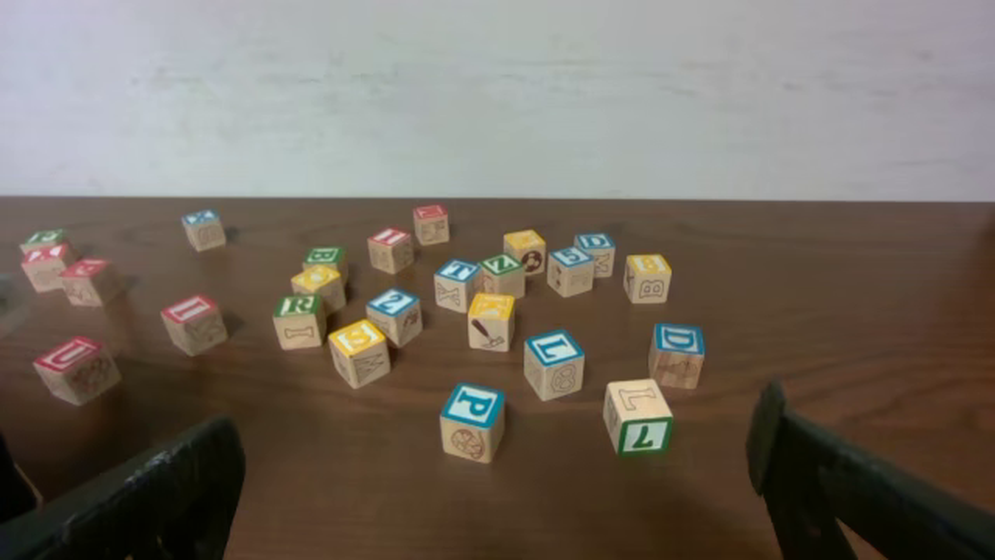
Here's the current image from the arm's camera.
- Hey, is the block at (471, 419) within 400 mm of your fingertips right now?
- Yes
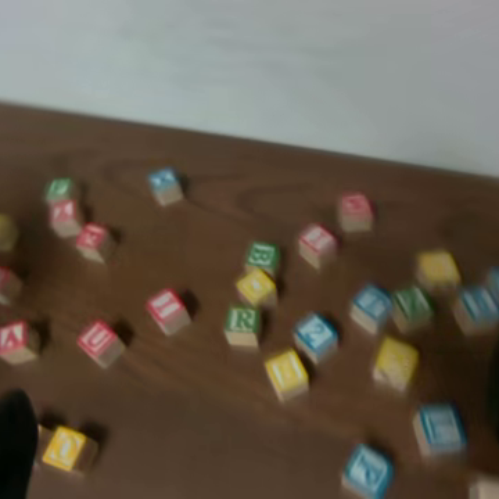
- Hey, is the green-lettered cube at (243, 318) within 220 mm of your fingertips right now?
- No
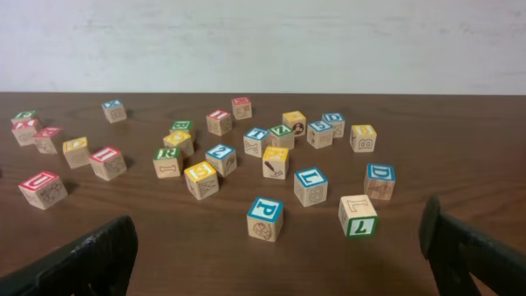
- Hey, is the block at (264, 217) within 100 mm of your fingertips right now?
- No
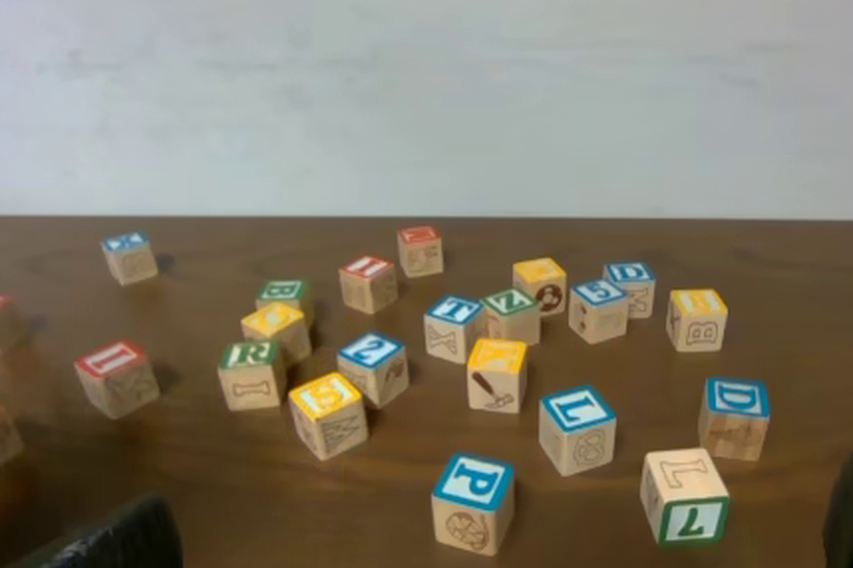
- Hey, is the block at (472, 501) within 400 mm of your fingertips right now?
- Yes
